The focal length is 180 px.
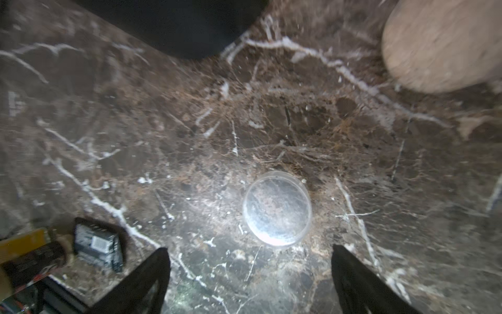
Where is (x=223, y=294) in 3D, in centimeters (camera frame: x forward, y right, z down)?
(20.1, -3.1, 14.8)

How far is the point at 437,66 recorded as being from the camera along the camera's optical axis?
0.392 feet

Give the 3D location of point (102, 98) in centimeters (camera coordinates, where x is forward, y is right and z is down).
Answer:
(22.6, -19.1, -6.9)

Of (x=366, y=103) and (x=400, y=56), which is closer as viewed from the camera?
(x=400, y=56)

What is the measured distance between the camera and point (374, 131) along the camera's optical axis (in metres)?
0.15

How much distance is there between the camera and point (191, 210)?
20.4cm

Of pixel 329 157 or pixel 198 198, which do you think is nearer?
pixel 329 157

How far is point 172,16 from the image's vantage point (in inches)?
4.82

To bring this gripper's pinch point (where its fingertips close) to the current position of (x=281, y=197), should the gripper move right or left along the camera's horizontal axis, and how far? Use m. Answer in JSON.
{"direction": "right", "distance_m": 0.030}

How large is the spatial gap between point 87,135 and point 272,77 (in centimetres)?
25.9

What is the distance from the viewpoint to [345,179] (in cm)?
15.6

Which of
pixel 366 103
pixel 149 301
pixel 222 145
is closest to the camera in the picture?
pixel 149 301

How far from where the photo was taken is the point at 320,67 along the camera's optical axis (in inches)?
6.09

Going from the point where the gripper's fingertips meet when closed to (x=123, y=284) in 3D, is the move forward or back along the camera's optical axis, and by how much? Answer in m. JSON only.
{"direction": "back", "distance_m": 0.027}

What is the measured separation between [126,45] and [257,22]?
6.35 inches

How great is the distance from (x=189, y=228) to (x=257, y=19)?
218mm

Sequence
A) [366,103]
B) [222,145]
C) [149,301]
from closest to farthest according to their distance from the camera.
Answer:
[149,301], [366,103], [222,145]

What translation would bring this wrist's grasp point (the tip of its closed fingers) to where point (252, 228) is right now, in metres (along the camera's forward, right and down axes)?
(0.088, 0.002, 0.020)

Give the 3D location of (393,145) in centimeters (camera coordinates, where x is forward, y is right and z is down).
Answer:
(14.4, 11.8, -0.8)

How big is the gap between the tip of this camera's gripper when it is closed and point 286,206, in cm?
8.5

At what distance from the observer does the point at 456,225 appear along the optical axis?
13.7 cm

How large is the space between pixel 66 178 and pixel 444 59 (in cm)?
43.6

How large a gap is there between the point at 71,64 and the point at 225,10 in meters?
0.24

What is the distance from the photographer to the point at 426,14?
0.12 meters

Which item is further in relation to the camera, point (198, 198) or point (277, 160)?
point (198, 198)

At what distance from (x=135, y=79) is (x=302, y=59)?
0.627ft

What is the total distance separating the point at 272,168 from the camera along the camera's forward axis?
17.3 centimetres
